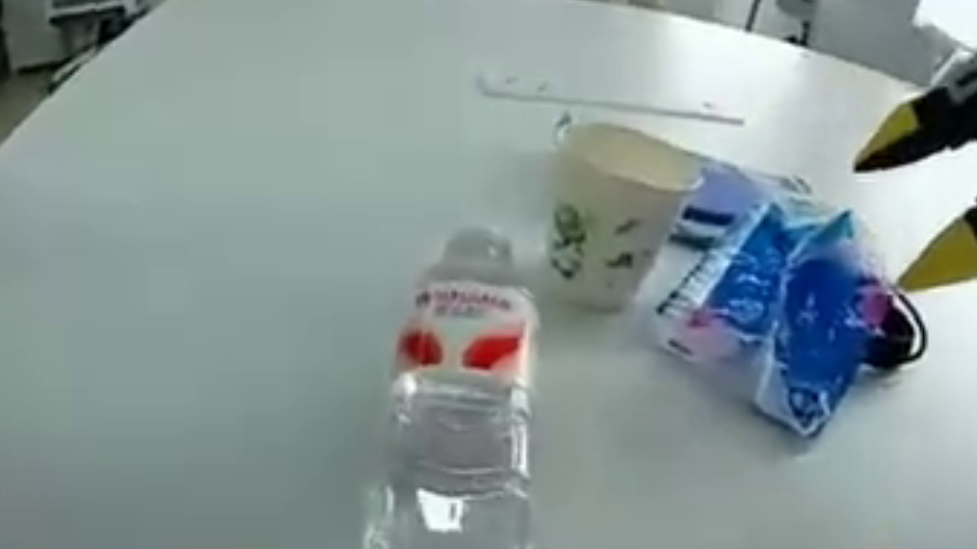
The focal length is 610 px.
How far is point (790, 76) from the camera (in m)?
0.908
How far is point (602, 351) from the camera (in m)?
0.300
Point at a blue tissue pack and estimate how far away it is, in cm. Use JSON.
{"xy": [796, 267], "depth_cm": 30.8}
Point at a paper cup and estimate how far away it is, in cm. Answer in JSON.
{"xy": [622, 186], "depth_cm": 27.0}
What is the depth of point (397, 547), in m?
0.189
